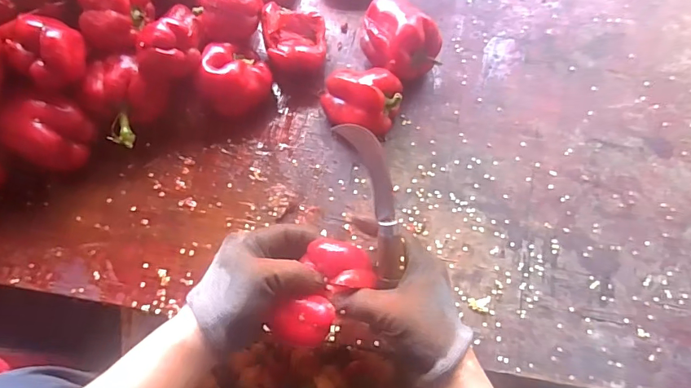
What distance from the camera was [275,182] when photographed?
536 mm

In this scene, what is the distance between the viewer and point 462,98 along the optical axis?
579mm

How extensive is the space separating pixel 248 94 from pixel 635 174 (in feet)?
1.542

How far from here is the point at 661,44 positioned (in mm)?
611

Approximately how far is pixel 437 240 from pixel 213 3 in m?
0.369

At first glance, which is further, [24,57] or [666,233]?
[666,233]

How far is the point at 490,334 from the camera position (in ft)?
1.566

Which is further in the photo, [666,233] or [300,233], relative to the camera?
[666,233]

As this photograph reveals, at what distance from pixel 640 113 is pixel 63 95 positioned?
0.694 m

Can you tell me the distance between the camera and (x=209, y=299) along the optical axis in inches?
14.06

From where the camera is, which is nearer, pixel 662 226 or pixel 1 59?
pixel 1 59

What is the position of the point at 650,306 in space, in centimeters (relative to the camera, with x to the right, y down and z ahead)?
(32.7, 12.0, 48.7)

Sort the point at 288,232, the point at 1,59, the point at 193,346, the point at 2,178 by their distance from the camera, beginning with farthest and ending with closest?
the point at 2,178 → the point at 1,59 → the point at 288,232 → the point at 193,346

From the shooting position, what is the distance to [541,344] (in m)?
0.471

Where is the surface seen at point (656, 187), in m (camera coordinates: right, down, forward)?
(0.369, -0.007, 0.539)

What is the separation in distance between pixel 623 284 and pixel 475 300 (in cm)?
16.4

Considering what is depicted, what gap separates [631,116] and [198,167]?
54.1 cm

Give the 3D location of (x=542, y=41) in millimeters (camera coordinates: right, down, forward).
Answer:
(263, -203, 608)

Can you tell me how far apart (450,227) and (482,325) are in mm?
111

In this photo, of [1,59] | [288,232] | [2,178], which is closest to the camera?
[288,232]

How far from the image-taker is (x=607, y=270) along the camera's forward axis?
50.0 cm

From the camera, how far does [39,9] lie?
493mm

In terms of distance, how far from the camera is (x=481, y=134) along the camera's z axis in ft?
1.845
